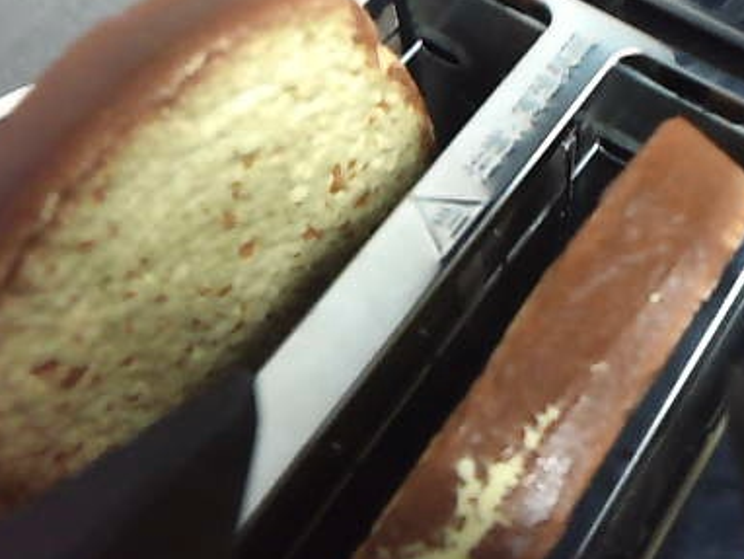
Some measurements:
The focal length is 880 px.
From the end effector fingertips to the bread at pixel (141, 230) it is 0.061 m.
